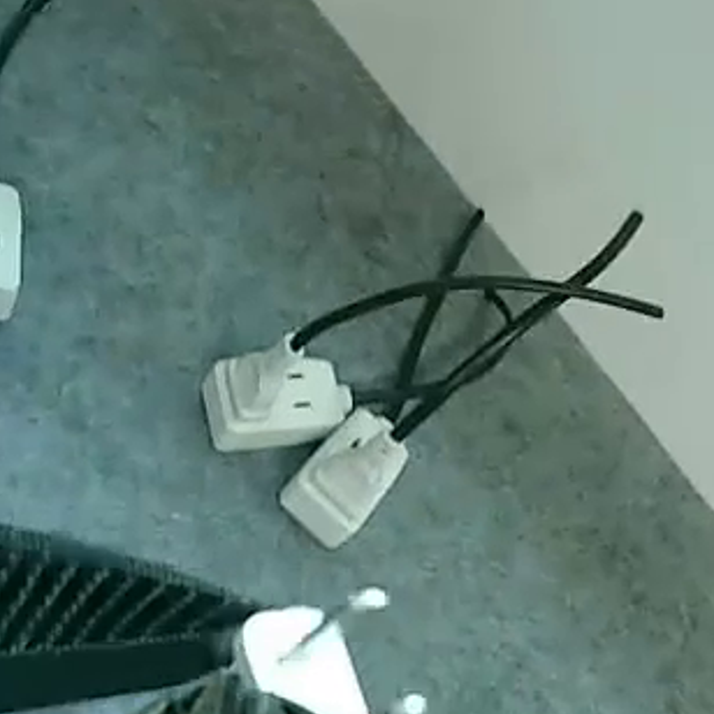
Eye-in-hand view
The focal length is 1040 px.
Q: I'm curious how wide the white two-prong plug at <267, 399> is. No need to be exact.
A: 5 centimetres
Q: Camera-to-white two-prong plug at <267, 399> range? No need to be exact.
A: 37 centimetres
